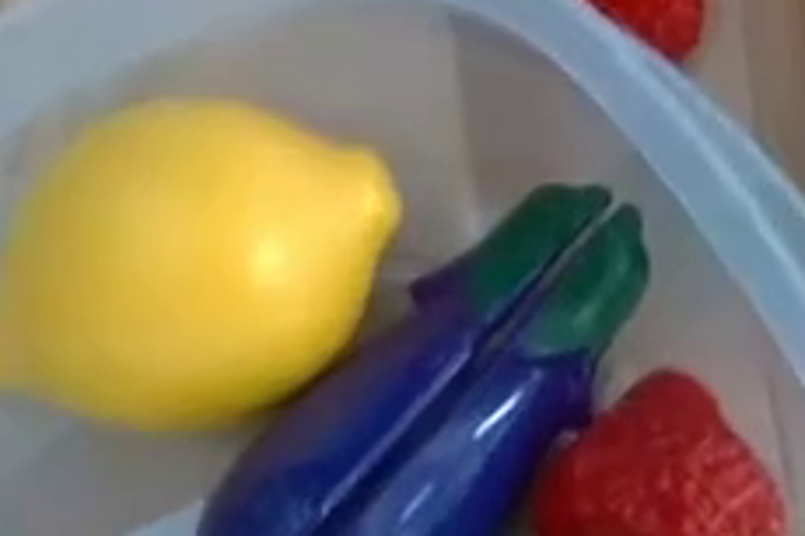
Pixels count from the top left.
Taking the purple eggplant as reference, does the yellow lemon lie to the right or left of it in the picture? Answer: Left
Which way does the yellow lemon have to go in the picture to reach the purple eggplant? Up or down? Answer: Down
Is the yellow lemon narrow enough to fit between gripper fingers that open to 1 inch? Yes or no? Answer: No
